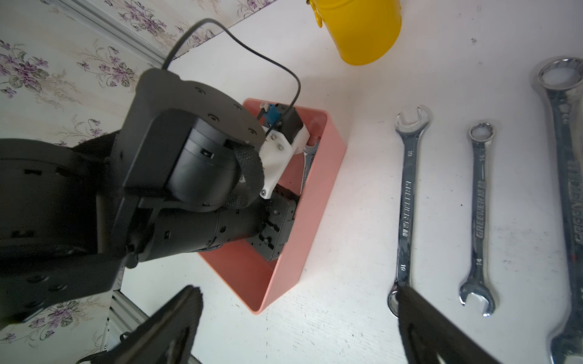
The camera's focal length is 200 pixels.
Move the jaws to point at the open-ended spanner located at <482, 132>: how far each way? -> 20.3 centimeters right and 3.4 centimeters up.
Along the gripper's pointing direction, how far is the fingertip plane from the open-ended spanner located at <482, 132>? -> Approx. 15.7 centimeters.
